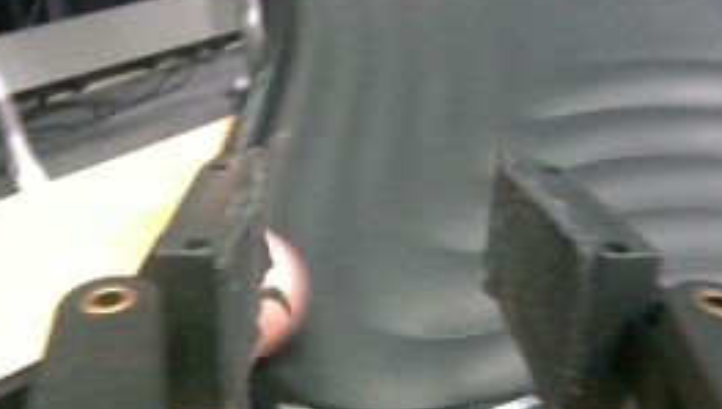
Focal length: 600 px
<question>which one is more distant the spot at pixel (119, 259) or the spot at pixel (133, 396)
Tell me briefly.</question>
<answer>The spot at pixel (119, 259) is further.</answer>
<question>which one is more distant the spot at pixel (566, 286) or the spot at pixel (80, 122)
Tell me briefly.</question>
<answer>The spot at pixel (80, 122) is further.</answer>
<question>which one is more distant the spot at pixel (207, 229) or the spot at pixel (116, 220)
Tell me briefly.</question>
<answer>The spot at pixel (116, 220) is further.</answer>
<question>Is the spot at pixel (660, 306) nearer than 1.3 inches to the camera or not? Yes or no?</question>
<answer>no</answer>
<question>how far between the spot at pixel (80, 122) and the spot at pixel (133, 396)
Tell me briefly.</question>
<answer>About 80.0 inches.</answer>
